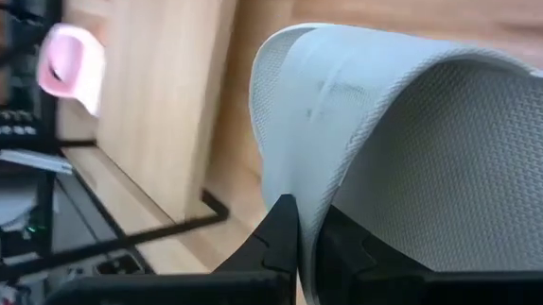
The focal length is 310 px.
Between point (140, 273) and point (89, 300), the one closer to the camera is point (89, 300).
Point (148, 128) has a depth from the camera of 27.8 cm.
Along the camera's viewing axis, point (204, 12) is 21.6 cm out.
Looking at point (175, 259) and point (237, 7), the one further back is point (175, 259).
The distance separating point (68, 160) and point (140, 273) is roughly 35.9 cm.
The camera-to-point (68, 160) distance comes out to 60.2 cm.
